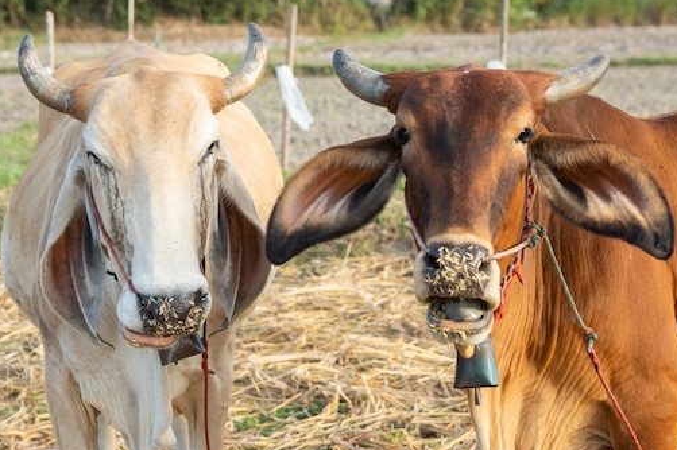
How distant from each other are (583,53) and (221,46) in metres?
7.73

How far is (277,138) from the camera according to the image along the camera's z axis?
11.4 metres

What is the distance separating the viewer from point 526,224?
9.13 feet

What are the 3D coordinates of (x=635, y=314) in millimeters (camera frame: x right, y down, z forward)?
(844, 254, 2935)

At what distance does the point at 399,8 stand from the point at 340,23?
2.02 metres

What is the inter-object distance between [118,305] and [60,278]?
37cm

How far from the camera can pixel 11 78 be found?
18227 mm

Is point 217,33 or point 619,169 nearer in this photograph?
point 619,169

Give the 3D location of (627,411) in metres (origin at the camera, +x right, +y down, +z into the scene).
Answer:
(0.81, 0.52, 2.90)

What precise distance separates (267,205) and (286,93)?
4.25m

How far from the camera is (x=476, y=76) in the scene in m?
2.72

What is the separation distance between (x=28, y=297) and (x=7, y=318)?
193 cm

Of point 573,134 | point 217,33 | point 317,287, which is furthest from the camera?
point 217,33

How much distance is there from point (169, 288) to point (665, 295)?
143 cm

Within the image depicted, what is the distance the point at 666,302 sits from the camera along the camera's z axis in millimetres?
3008

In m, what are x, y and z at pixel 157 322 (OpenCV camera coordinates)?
(-0.47, 0.25, 2.68)

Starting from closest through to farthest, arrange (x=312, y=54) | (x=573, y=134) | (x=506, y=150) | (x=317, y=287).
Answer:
(x=506, y=150), (x=573, y=134), (x=317, y=287), (x=312, y=54)

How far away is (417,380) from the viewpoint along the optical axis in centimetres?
477

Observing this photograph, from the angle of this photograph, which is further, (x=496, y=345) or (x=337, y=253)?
(x=337, y=253)

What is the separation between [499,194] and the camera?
8.39ft

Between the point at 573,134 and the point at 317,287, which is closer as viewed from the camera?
the point at 573,134

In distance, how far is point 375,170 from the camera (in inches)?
113

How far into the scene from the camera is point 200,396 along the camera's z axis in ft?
11.5
